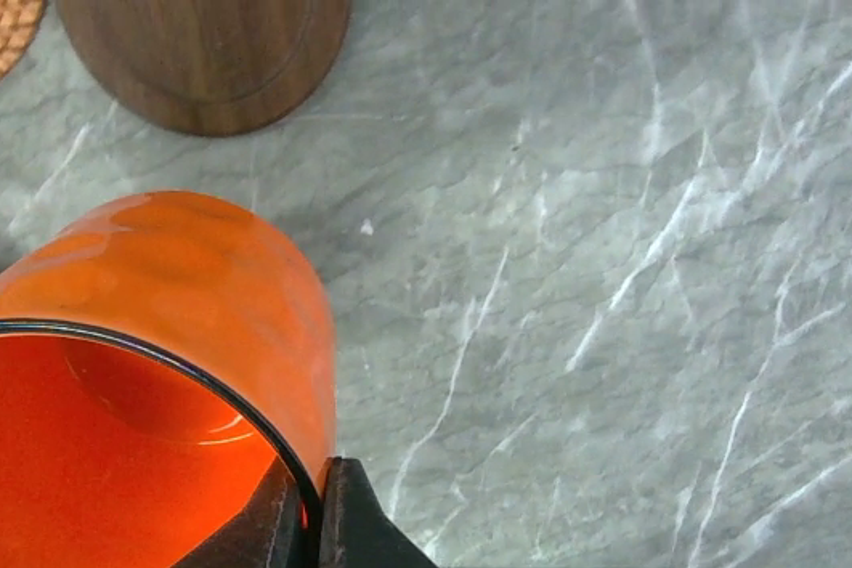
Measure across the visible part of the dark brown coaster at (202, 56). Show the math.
Real size ≈ 7.7 cm
Edge pixels: (87, 68), (331, 68)
Size in the image = 331 − 87 = 244 px
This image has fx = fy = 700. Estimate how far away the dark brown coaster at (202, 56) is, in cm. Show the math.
Depth = focal length × real size ÷ size in the image = 700 × 7.7 ÷ 244 = 22.1 cm
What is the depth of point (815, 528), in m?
0.319
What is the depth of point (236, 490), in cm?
18.6
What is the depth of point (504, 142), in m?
0.238
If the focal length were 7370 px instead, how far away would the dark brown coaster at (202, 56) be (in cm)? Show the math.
Depth = focal length × real size ÷ size in the image = 7370 × 7.7 ÷ 244 = 232.6 cm
